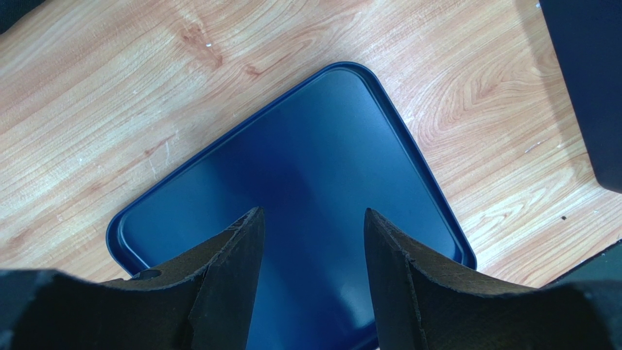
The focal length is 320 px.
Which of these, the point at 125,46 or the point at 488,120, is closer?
the point at 125,46

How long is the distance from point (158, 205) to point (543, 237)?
27.8cm

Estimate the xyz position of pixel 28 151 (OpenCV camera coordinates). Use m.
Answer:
(-0.157, -0.014, 0.171)

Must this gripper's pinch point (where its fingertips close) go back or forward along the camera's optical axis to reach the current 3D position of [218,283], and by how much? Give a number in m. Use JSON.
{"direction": "back", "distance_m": 0.070}

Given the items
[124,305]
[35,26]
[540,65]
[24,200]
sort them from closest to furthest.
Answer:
[124,305] < [35,26] < [24,200] < [540,65]

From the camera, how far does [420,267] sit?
0.264 feet

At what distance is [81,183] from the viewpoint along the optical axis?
0.18 metres

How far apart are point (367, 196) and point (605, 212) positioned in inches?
7.75

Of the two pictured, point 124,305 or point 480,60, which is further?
point 480,60

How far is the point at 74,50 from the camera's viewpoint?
16.2 cm

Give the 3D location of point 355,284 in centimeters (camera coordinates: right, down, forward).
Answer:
(2.9, 7.6, 22.7)

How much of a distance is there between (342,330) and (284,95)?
176 mm

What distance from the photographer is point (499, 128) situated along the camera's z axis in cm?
21.1

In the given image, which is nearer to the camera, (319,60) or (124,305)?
(124,305)

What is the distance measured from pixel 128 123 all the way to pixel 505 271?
28.3 cm

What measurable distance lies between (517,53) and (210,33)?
188 millimetres

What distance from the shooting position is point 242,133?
185 millimetres

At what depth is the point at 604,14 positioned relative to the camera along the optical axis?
165 millimetres

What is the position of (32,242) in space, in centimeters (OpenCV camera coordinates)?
(-16.7, 3.8, 18.4)

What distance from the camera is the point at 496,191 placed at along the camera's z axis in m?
0.22

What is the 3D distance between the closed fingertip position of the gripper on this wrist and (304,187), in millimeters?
53

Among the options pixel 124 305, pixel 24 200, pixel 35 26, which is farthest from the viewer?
pixel 24 200

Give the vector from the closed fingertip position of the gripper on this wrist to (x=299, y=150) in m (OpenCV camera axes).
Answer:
(-0.009, -0.036, 0.044)

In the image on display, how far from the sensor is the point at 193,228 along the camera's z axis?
0.20 meters

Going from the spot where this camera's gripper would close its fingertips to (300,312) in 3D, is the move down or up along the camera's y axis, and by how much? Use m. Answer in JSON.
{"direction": "down", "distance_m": 0.078}

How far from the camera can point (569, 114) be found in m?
0.22

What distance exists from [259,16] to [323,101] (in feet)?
0.19
